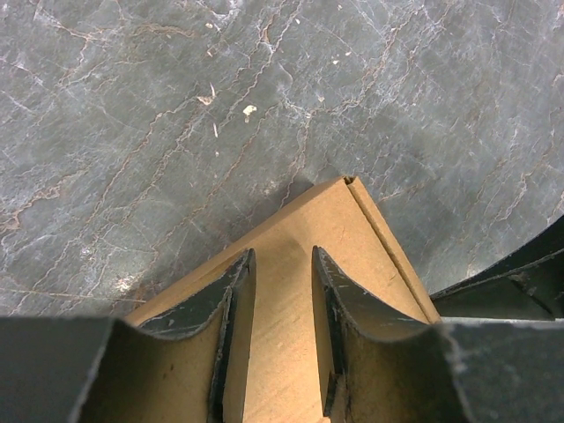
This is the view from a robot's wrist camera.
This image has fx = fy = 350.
pixel (541, 48) / pixel (302, 310) distance (metres)	0.276
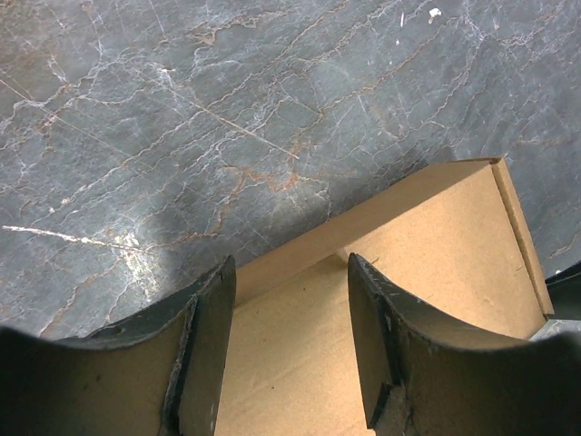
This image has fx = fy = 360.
pixel (295, 300) / pixel (192, 391) distance (metres)	0.069
